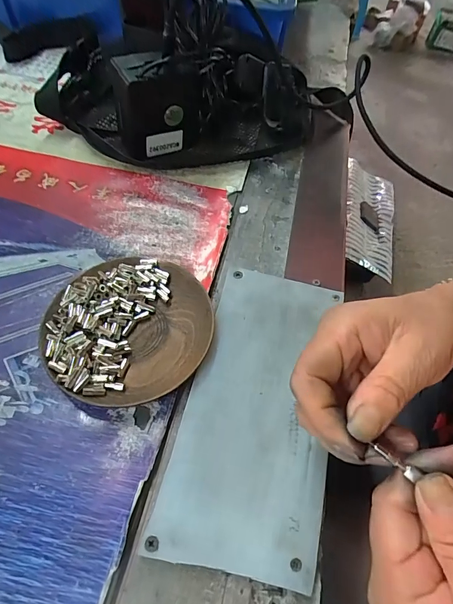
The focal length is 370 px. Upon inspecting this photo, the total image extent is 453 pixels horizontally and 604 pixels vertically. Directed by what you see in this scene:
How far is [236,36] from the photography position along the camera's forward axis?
1.412 ft

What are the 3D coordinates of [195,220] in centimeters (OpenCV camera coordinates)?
(-2.9, -7.4, 34.0)

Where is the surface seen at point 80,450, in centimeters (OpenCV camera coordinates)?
(-9.1, 9.2, 23.0)

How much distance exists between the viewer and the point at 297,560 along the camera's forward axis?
0.198 m

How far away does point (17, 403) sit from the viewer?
0.243m

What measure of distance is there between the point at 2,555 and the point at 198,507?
107 mm

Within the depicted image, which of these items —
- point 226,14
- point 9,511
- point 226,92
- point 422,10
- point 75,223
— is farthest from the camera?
point 422,10

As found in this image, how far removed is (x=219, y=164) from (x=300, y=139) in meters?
0.097

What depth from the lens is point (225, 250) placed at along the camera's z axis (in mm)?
326

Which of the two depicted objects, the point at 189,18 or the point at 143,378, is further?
the point at 189,18

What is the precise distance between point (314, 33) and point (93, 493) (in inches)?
25.60

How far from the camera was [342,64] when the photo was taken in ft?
1.704

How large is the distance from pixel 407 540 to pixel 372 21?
2742 mm

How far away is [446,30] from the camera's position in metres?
2.055

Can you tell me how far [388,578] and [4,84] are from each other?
57.6 centimetres

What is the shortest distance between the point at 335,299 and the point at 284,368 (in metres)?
0.076

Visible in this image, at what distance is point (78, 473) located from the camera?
0.223 m

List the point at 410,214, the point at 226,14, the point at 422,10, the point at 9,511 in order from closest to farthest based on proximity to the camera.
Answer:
the point at 9,511 < the point at 226,14 < the point at 410,214 < the point at 422,10

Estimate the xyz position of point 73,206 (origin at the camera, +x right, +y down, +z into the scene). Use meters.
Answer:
(-0.141, -0.088, 0.342)

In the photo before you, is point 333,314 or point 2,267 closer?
point 333,314

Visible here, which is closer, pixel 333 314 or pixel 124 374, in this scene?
pixel 333 314

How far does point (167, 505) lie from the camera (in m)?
0.210

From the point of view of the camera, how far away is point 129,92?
0.323 m
